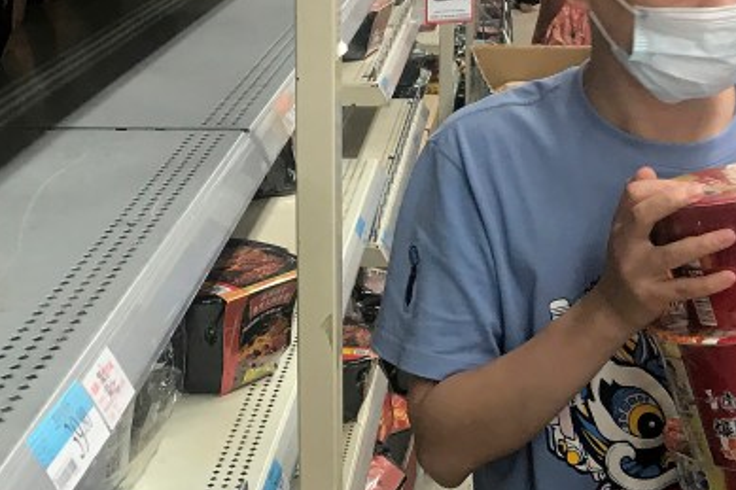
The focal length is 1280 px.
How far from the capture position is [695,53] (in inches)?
54.8

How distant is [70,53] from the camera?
5.83ft

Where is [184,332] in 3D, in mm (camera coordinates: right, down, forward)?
(-242, 115, 1684)

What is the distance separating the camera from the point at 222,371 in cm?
170

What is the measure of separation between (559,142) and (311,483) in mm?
473

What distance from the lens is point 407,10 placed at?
346cm

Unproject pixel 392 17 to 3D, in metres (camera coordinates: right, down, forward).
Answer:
(0.06, -0.56, 3.16)

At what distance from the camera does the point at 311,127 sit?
4.45 ft

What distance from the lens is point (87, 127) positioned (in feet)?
4.60

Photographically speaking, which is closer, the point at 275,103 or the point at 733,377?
the point at 733,377

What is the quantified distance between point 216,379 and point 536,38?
321cm

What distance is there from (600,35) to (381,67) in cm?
117

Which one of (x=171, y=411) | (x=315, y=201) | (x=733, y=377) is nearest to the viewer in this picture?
(x=733, y=377)

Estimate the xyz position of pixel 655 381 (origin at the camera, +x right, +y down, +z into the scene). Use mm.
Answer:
(288, 137, 1384)

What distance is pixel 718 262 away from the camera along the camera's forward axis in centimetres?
109

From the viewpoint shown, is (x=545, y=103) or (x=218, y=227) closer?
(x=218, y=227)

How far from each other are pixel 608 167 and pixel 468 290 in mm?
195

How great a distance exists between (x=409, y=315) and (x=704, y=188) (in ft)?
1.30

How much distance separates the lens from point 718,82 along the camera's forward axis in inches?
55.1

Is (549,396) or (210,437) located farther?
(210,437)

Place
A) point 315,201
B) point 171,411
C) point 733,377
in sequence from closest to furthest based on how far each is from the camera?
point 733,377, point 315,201, point 171,411

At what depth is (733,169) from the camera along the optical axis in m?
1.14

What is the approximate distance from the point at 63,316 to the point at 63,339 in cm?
4
